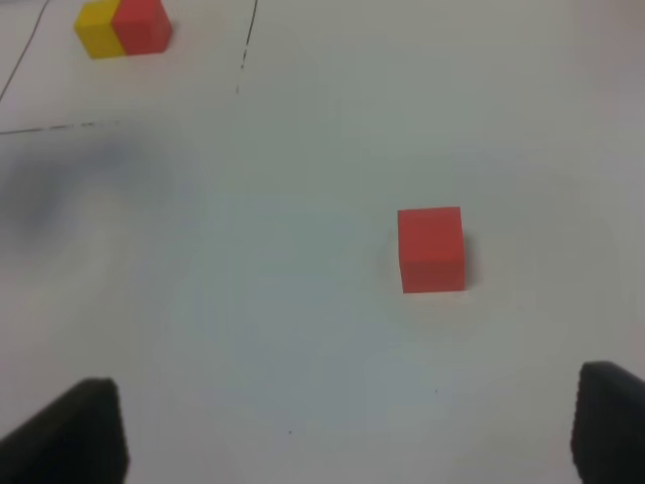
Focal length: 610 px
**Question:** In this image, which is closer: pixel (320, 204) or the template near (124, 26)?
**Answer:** Pixel (320, 204)

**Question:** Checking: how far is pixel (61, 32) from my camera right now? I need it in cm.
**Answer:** Roughly 59.5 centimetres

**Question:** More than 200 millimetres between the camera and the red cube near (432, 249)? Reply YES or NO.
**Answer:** YES

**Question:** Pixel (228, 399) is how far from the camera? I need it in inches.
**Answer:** Roughly 13.2 inches

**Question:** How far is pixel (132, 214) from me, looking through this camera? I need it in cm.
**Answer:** Roughly 43.3 centimetres

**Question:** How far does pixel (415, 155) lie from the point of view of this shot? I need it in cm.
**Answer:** Roughly 43.7 centimetres

